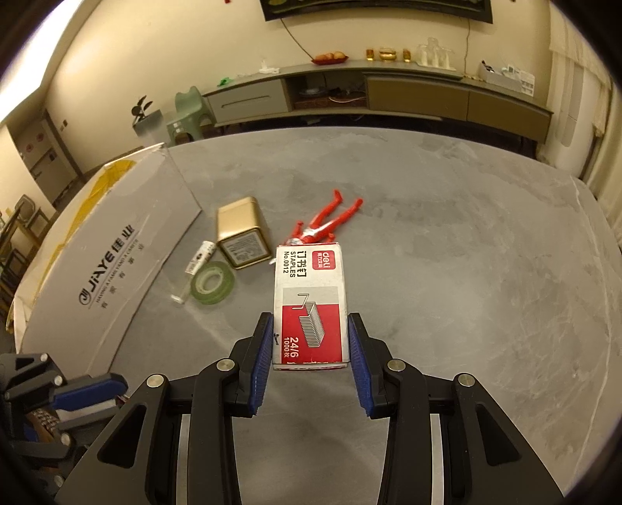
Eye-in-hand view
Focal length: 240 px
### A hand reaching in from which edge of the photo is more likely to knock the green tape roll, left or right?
left

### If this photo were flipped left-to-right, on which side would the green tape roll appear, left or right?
right

